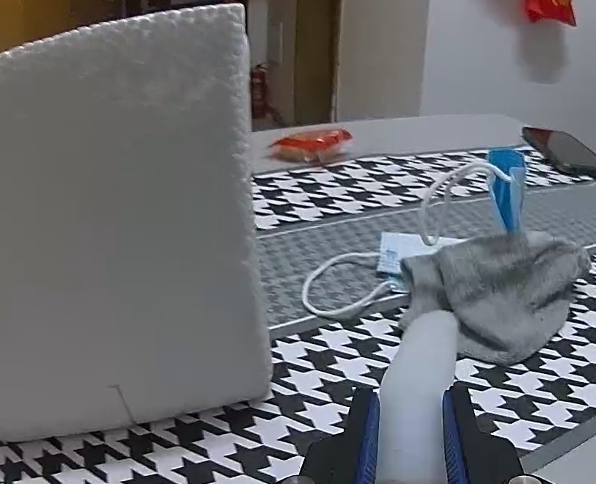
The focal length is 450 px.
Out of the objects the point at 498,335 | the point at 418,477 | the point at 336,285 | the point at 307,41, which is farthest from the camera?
the point at 307,41

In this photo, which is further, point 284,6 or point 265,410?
point 284,6

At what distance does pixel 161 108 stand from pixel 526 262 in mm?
208

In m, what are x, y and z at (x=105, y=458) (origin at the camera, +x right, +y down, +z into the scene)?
(-0.093, 0.093, 0.176)

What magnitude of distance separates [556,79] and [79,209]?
6.105 feet

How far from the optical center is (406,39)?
4.805ft

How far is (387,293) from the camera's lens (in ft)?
0.882

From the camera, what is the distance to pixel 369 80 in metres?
1.807

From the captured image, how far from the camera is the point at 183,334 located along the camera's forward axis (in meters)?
0.173

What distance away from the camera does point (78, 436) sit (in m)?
0.187

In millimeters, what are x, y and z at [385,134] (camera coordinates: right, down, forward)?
(107, -139, 562)

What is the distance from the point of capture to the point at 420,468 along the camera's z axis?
0.328 ft

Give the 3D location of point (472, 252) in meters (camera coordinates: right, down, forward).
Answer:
(0.095, 0.005, 0.235)

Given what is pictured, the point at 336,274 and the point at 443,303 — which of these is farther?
the point at 336,274

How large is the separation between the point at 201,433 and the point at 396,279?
0.511 ft

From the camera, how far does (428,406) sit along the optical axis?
0.116m

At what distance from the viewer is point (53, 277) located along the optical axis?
0.488 feet

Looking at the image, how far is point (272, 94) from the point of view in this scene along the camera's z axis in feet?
11.828

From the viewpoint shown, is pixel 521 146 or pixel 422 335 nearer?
pixel 422 335

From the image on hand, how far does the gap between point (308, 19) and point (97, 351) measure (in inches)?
112.24

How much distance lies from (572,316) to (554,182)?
245mm

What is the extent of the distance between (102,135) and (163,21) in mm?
39

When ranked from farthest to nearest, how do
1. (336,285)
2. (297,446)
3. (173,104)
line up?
(336,285), (297,446), (173,104)
